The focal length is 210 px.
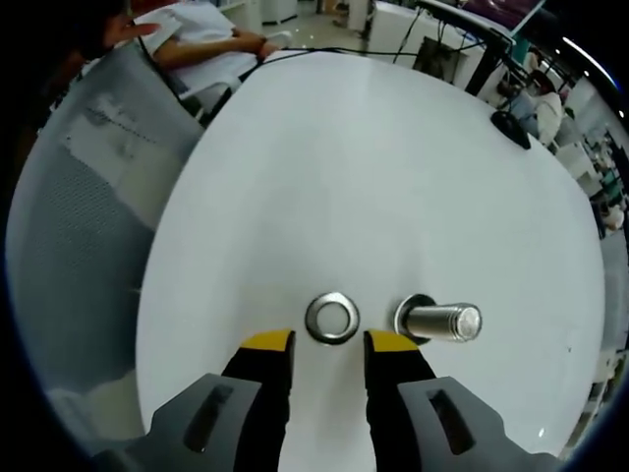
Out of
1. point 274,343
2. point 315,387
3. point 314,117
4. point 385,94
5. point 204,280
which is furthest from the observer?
point 385,94

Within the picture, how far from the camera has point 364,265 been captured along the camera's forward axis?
5.67 inches

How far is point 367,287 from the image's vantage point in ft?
0.456

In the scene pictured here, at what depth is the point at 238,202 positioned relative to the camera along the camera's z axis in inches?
6.16

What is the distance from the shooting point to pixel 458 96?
0.798 feet

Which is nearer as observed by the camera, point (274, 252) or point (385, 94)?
point (274, 252)

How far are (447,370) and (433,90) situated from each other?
0.374m

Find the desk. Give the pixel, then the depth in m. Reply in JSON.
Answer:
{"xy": [393, 177], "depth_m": 0.170}

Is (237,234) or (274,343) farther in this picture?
(237,234)

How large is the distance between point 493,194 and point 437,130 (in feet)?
0.333

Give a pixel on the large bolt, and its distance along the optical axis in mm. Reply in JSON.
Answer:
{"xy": [439, 321], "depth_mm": 82}

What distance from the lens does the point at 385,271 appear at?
14.3cm

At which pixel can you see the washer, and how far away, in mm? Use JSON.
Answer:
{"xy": [333, 317], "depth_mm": 132}

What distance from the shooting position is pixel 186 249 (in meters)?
0.142

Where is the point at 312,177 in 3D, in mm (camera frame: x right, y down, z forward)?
(-8, -52, 166)

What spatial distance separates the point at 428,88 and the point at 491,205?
0.221 m

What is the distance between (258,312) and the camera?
131 millimetres

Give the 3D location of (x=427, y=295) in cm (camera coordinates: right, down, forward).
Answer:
(7.1, 3.7, 12.5)

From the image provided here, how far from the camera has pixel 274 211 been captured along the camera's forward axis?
154mm
